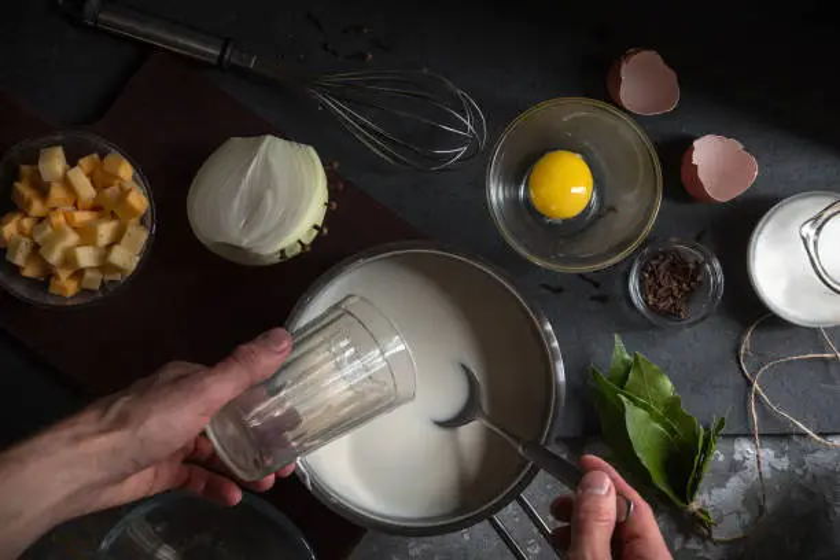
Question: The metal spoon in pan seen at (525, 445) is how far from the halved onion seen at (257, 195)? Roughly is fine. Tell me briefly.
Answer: 248 mm or so.

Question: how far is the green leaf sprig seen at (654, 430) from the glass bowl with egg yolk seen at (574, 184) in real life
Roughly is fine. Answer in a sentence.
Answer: That's roughly 181 mm.

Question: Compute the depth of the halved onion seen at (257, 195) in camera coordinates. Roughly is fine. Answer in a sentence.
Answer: Its depth is about 881 mm.

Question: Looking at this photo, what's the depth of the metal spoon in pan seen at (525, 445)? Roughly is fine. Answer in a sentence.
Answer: The depth is 825 mm.

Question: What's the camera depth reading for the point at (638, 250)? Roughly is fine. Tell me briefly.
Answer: Close to 944 mm.

